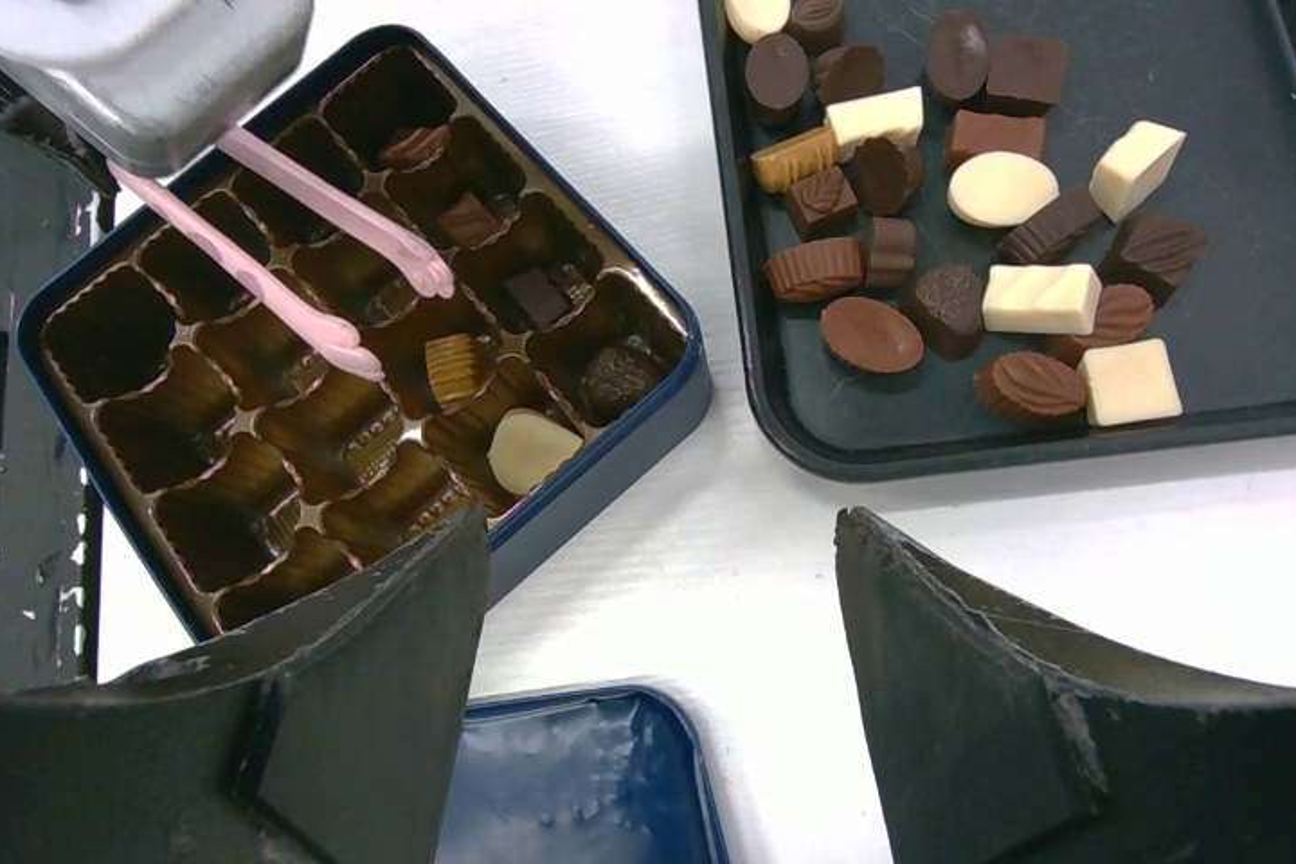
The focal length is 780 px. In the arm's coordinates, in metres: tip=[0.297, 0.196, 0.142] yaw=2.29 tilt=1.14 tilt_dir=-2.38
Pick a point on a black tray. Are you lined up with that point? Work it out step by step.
Black tray: pixel (1293, 324)
Where the gripper would land if lowered straight down: (698, 576)
Offset right in the image ≈ 0.215 m
Offset up in the image ≈ 0.087 m
Image right, in the arm's axes = (cos(yaw), sin(yaw)) = (cos(2.29), sin(2.29)) = (-0.659, 0.752)
Image up, in the arm's axes = (-sin(yaw), cos(yaw)) = (-0.752, -0.659)
Move = offset right * image right + offset up * image up = 0.215 * (-0.659, 0.752) + 0.087 * (-0.752, -0.659) = (-0.207, 0.104) m
New position = tip + move = (0.297, 0.196) + (-0.207, 0.104) = (0.090, 0.300) m
Length of the move = sqrt((-0.207)^2 + 0.104^2) = 0.232 m
Lined up (within 0.02 m)? 0.232 >= 0.02, so no
